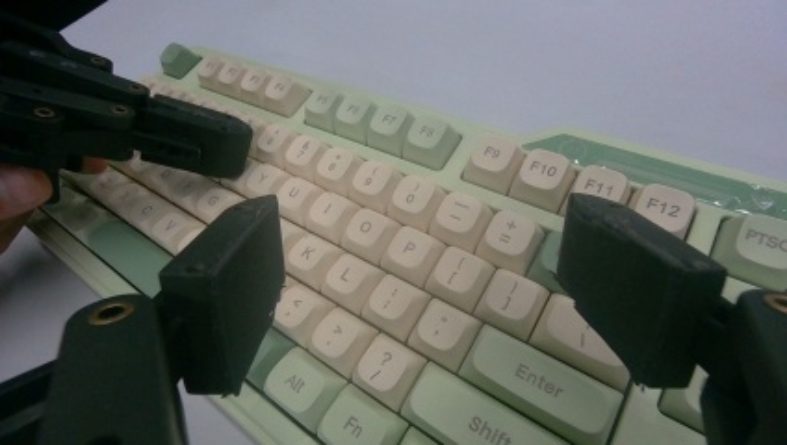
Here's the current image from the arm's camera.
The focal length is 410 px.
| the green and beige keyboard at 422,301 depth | 13.0 centimeters |
